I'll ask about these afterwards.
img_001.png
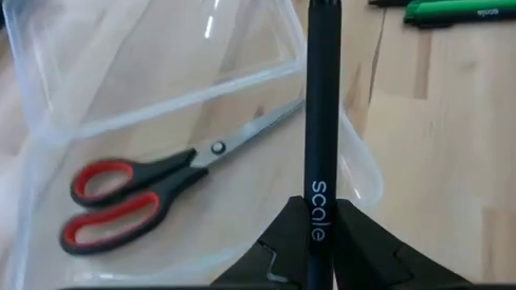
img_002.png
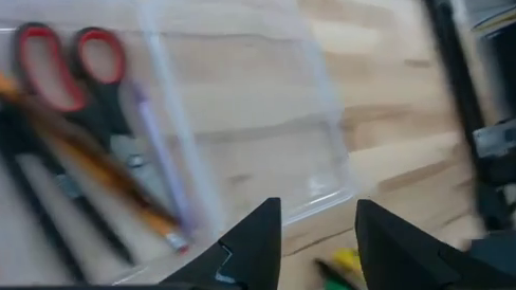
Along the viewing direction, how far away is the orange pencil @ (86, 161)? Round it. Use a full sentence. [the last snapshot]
Along the camera's viewing axis, the orange pencil @ (86, 161) is 26 cm out.

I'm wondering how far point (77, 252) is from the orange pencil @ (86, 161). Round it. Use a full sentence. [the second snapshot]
Measured point to point, the orange pencil @ (86, 161) and point (77, 252) are 6 cm apart.

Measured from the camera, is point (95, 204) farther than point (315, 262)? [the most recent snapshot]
No

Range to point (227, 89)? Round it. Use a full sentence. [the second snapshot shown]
The depth of point (227, 89) is 34 cm.

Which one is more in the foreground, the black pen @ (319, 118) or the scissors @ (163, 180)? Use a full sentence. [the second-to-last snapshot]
Of the black pen @ (319, 118) and the scissors @ (163, 180), the camera is closer to the black pen.

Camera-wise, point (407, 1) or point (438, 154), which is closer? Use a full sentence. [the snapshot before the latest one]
Measured from the camera, the closer of point (407, 1) and point (438, 154) is point (438, 154).

